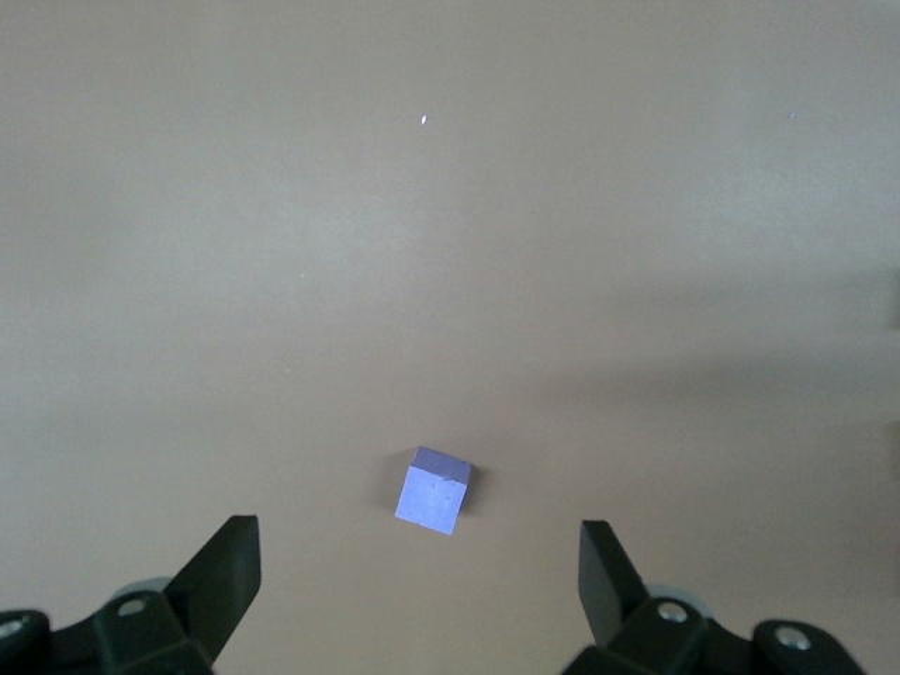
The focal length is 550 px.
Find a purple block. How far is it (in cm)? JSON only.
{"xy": [436, 484], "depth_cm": 55.3}
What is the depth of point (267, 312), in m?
0.601
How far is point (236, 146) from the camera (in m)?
0.576
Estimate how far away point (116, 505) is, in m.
0.651
